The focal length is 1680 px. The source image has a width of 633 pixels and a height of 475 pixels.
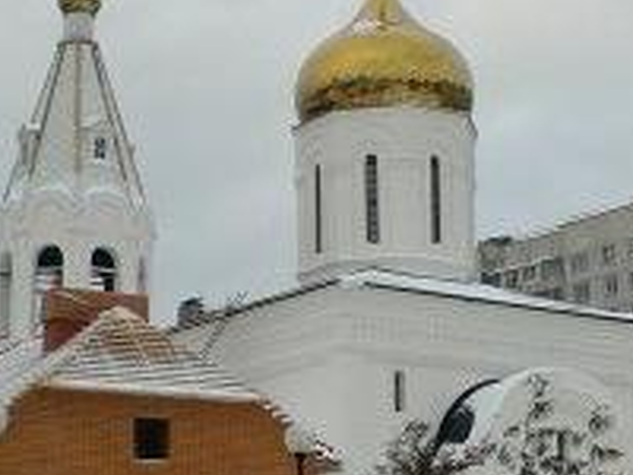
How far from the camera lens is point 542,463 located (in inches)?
516

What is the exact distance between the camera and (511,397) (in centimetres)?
3140

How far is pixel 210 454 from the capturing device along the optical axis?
21.8 metres

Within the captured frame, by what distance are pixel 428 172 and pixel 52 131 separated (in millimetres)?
8167

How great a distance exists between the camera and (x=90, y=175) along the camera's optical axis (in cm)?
3506

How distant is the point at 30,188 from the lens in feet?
115

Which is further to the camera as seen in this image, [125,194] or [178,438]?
[125,194]

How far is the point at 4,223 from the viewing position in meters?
35.7

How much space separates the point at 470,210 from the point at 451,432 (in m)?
6.98

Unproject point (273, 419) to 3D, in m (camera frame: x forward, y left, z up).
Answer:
(22.38, 0.58, -2.44)

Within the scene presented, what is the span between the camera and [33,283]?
1373 inches

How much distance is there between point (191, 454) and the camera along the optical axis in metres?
21.6

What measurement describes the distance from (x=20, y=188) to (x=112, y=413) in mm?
15128

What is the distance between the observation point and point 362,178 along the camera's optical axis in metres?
36.4

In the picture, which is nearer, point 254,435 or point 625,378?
point 254,435

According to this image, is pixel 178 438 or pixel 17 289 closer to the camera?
pixel 178 438

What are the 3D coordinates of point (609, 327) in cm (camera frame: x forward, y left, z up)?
(3717, -645, -199)

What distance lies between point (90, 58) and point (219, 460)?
16649 mm

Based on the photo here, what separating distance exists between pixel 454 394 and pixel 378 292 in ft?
8.97

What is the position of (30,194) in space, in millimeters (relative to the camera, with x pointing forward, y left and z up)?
(35006, 6013, 896)

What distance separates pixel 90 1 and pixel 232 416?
57.6ft
